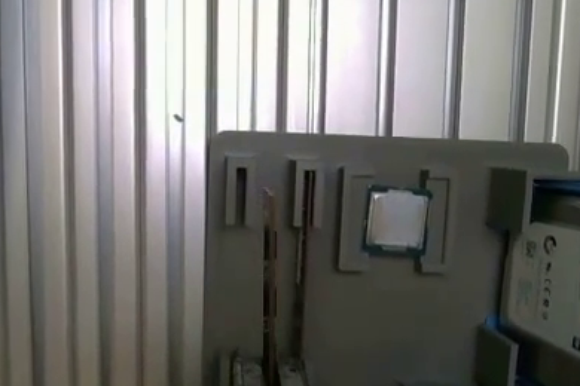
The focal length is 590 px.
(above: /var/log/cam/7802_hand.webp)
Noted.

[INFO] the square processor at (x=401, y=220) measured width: 3.3 cm
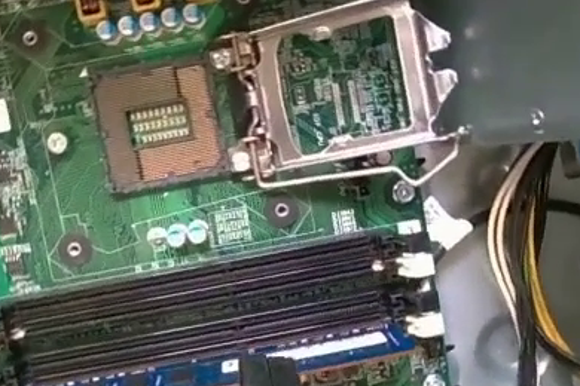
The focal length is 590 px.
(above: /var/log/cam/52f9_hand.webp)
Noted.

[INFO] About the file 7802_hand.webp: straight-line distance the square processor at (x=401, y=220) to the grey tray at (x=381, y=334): 6.9 cm
